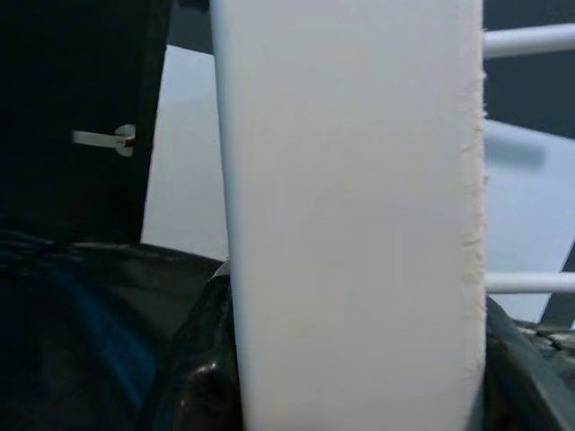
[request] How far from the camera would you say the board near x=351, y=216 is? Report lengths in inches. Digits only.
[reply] 2.3
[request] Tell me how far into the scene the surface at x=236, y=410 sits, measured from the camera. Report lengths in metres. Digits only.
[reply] 0.060
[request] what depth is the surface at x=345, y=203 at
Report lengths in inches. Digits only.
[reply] 2.3
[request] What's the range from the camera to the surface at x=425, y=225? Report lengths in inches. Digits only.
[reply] 2.3
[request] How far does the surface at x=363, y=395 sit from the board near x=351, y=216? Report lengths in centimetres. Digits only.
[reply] 3.0
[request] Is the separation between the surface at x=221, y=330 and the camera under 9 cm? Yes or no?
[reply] Yes
